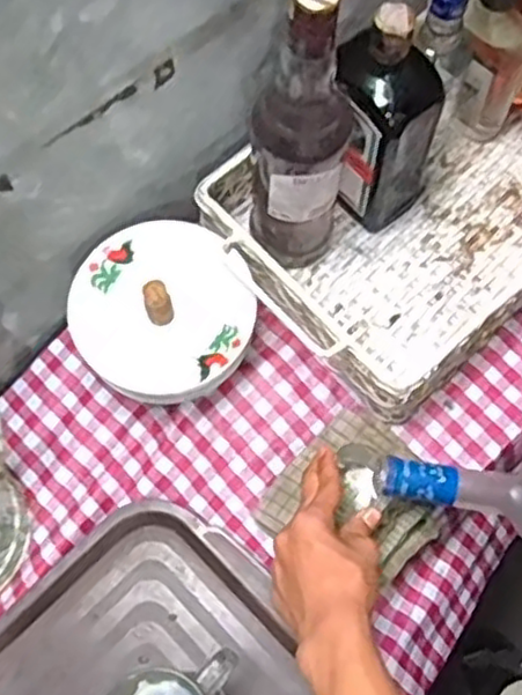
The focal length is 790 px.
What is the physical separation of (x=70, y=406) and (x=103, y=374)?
0.325 ft

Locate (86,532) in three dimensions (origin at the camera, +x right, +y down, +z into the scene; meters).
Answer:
(-0.148, 0.158, 0.678)

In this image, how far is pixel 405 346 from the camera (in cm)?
69.8

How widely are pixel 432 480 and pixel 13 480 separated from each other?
1.187 ft

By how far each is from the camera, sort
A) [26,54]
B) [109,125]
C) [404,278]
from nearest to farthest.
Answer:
[26,54] < [109,125] < [404,278]

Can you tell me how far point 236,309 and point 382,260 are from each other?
15.9 cm

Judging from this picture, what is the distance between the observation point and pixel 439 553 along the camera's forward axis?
679 millimetres

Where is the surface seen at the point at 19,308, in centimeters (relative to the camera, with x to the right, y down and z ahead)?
(-20.3, -3.3, 67.3)

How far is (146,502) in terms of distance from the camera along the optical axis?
2.237 ft

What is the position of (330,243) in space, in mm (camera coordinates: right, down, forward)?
(66, -98, 742)

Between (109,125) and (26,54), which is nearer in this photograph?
(26,54)

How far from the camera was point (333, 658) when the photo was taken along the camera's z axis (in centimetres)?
45.6

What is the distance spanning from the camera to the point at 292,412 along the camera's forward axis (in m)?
0.680

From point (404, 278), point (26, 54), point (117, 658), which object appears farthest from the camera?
point (404, 278)

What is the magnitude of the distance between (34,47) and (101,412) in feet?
1.066

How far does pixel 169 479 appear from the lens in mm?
685

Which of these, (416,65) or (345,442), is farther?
(345,442)

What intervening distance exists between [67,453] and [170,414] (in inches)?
3.89

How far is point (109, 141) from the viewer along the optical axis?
0.601 meters

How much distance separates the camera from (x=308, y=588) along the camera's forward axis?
0.516 metres

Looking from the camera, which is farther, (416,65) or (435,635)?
(435,635)

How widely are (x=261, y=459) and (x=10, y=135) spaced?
321mm

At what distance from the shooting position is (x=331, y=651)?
1.515 feet
